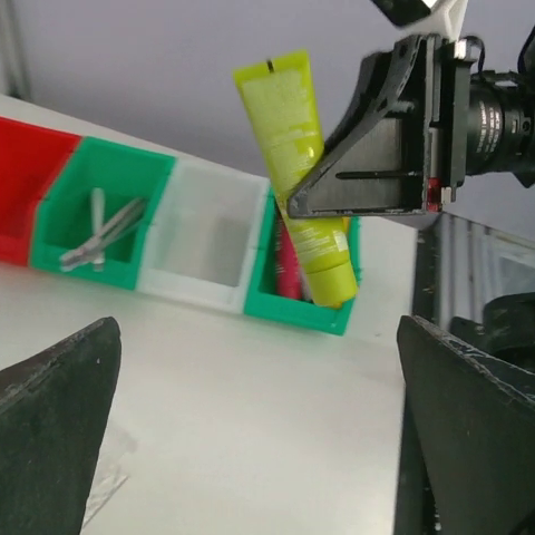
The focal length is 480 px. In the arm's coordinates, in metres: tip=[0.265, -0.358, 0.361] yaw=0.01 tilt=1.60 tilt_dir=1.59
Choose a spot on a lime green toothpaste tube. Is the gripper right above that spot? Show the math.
Lime green toothpaste tube: pixel (273, 83)
Going straight down, the gripper lands: below the image
Gap right in the image: about 0.009 m
Gap up in the image: about 0.176 m
Image right, in the arm's axes = (cos(yaw), sin(yaw)) = (cos(0.01), sin(0.01)) = (1.000, 0.010)
Image up, in the arm's axes = (-sin(yaw), cos(yaw)) = (-0.010, 1.000)
Move = gap right * image right + gap up * image up = 0.009 * (1.000, 0.010) + 0.176 * (-0.010, 1.000) = (0.007, 0.176) m
Goal = tip + move = (0.265, -0.358) + (0.007, 0.176) = (0.272, -0.182) m
Length of the move = sqrt(0.007^2 + 0.176^2) = 0.176 m
Lined up (within 0.02 m)? 0.176 >= 0.02, so no
